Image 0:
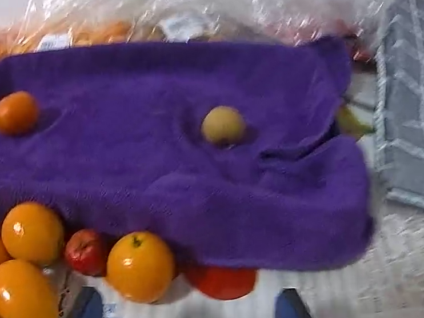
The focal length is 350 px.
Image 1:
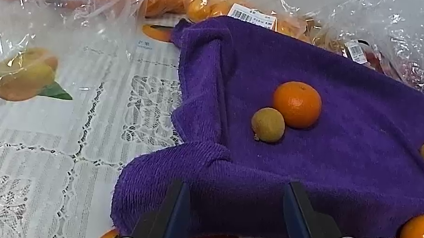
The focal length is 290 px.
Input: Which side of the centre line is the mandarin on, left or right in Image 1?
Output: right
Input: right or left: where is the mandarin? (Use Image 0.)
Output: left
